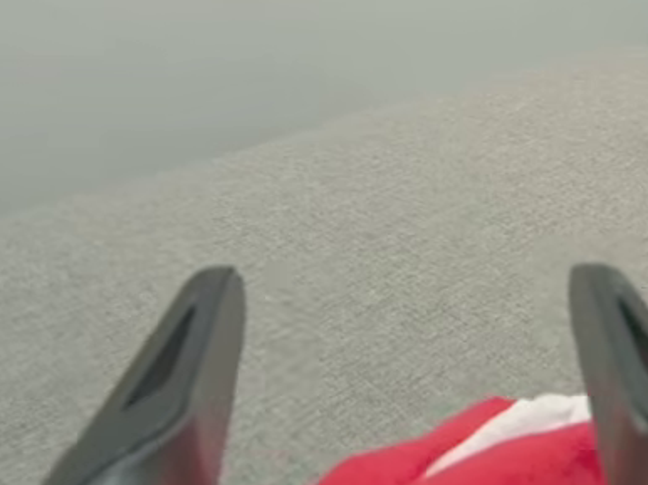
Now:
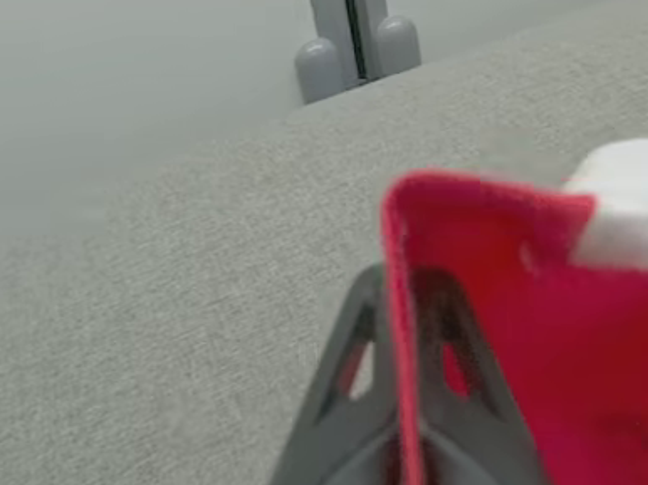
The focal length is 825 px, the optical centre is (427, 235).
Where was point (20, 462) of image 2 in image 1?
out of view
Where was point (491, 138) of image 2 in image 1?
out of view
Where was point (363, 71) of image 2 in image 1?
out of view
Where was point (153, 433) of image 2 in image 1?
out of view
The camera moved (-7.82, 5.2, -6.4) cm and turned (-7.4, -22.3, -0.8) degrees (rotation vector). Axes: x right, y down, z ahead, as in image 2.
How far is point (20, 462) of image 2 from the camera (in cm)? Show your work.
In image 1: out of view, so can't triangulate
Depth ≈ 23.7 cm
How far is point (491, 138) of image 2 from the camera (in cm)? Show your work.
In image 1: out of view, so can't triangulate
Depth ≈ 33.5 cm
